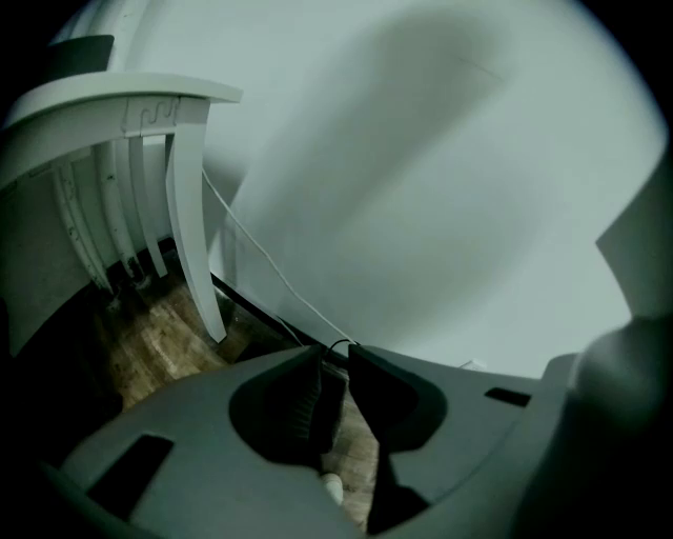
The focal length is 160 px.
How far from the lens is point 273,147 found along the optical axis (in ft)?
0.935

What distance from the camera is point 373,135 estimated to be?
0.225 meters

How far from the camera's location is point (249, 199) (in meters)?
0.371

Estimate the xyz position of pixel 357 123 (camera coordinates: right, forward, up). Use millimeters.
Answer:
(34, 222, 256)

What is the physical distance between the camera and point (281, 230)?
1.277ft

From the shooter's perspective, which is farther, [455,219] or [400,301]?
[400,301]

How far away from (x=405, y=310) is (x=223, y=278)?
726 mm

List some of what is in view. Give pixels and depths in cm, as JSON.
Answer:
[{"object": "white wall", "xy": [442, 191], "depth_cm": 23.6}]

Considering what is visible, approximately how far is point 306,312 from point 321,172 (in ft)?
1.400

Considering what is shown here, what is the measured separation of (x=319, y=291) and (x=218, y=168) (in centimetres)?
46.8

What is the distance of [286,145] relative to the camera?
0.906 ft

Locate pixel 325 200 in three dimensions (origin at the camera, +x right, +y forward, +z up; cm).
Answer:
(-2.5, 31.6, 14.3)

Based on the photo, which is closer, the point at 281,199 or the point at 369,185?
the point at 369,185

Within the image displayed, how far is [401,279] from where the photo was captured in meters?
0.353

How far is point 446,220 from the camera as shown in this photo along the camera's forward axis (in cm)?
25.9

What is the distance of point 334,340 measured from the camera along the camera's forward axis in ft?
1.854

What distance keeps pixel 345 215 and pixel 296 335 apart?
53.2 centimetres
